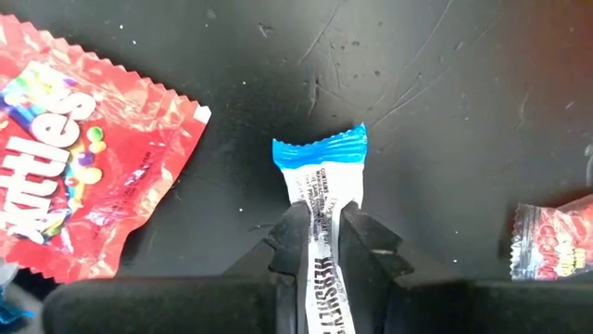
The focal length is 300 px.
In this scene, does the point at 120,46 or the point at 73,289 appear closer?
the point at 73,289

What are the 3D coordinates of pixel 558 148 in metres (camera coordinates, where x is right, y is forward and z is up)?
(0.103, 0.117, 0.006)

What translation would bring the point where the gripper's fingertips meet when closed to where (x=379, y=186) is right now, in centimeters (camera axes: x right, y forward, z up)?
(2.2, 0.7, 1.0)

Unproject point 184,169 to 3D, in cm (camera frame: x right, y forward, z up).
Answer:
(-4.1, 11.1, -0.2)

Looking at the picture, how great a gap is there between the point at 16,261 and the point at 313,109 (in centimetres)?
11.3

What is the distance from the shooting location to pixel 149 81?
0.095 m

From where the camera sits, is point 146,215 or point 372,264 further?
point 146,215

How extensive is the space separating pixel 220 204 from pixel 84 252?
0.160 feet

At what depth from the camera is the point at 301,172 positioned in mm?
105

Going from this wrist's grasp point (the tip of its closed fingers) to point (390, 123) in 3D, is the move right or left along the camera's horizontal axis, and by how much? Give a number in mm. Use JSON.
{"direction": "right", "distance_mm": 24}

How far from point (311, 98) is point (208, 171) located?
4.6 cm

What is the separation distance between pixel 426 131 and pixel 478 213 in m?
0.043

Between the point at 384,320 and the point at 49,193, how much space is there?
101mm

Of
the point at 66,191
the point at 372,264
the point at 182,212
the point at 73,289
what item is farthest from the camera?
the point at 182,212

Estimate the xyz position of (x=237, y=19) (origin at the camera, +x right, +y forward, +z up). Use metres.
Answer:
(-0.019, 0.099, 0.048)

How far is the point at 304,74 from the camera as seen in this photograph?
0.104m

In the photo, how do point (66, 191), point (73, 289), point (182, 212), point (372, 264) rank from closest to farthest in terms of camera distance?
point (73, 289) → point (372, 264) → point (66, 191) → point (182, 212)

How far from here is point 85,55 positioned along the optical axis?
0.291 feet

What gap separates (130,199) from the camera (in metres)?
0.102

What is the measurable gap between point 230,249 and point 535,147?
0.126 metres

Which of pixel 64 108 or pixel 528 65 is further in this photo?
pixel 528 65

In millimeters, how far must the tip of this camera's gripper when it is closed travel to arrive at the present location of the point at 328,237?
8

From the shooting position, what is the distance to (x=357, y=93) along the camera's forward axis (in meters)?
0.107

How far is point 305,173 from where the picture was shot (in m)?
0.104

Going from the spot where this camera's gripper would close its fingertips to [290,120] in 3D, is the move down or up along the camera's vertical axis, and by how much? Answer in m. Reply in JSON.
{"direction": "up", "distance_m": 0.034}

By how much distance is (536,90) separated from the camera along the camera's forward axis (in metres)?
0.111

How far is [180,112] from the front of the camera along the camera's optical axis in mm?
101
